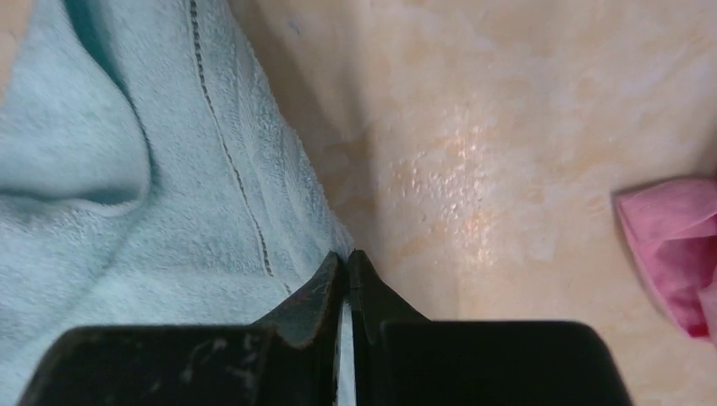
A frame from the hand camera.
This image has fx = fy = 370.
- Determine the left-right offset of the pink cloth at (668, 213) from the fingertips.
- 13.6 cm right, roughly.
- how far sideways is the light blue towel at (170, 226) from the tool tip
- I'd say 8.9 cm left.
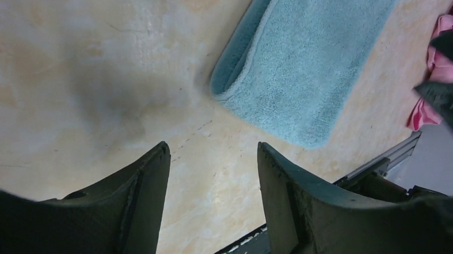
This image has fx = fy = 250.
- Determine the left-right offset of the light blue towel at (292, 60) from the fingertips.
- 6.5 cm right, roughly.
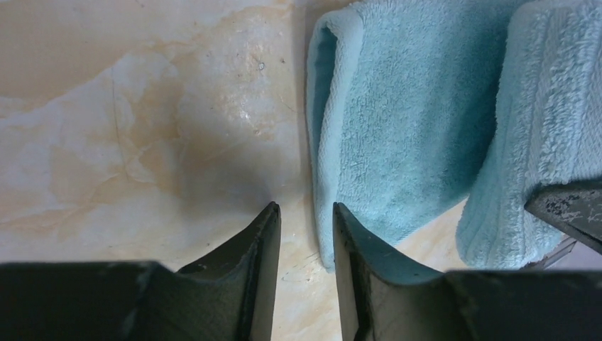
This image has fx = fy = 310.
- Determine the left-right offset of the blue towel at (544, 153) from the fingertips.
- 10.0 cm right, roughly.
